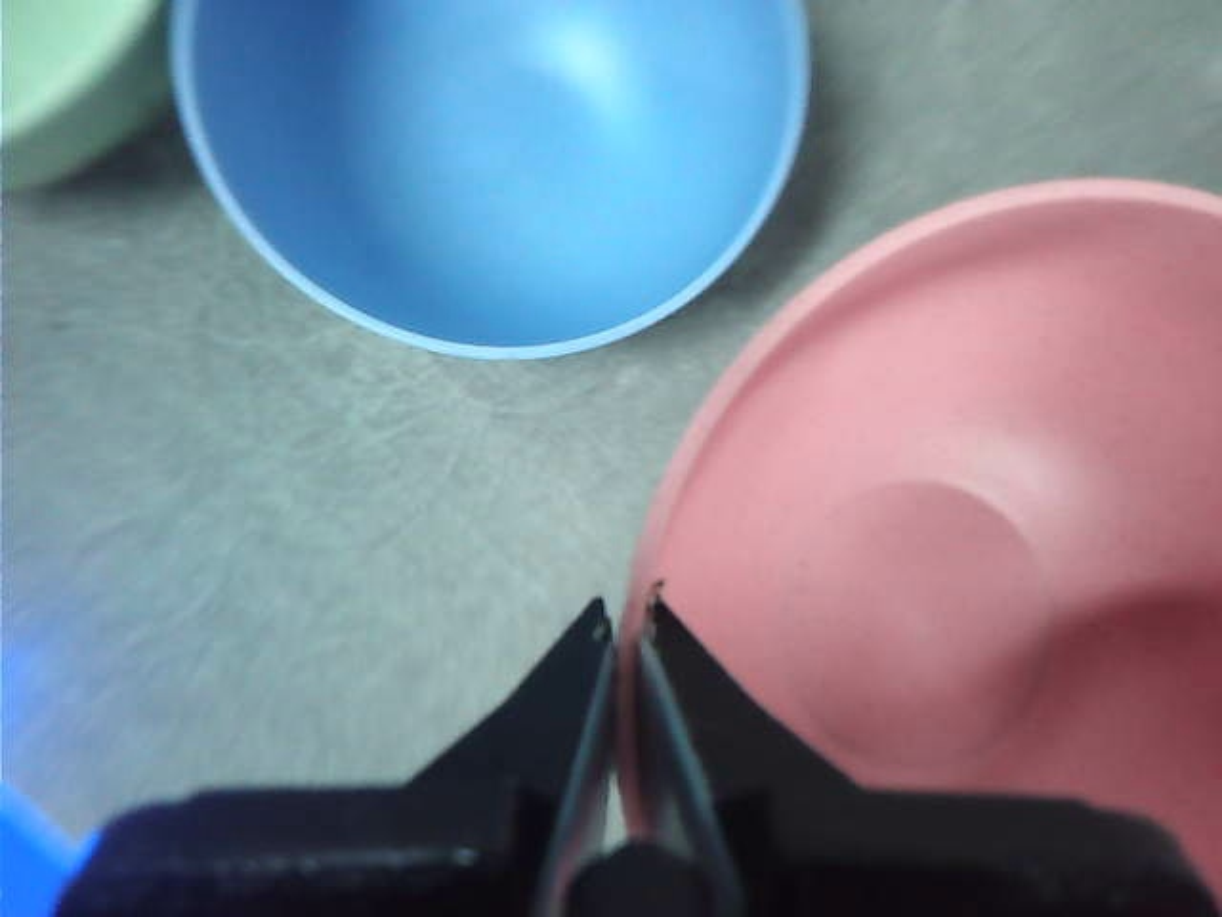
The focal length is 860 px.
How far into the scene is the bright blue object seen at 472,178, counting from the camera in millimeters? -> 272
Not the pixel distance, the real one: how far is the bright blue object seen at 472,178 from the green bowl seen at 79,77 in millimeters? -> 108
